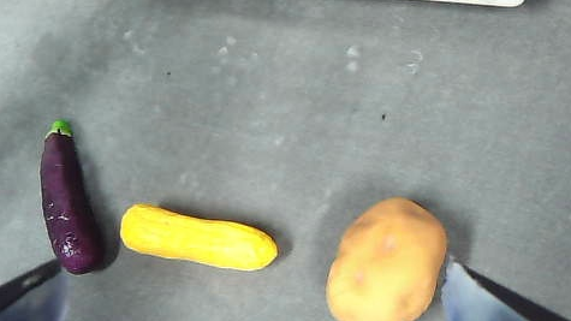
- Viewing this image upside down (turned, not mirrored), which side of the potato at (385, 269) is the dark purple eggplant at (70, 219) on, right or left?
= right
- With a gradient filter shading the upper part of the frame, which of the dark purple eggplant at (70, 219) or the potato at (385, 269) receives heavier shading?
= the dark purple eggplant
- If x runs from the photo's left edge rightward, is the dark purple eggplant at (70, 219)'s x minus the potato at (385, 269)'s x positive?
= no
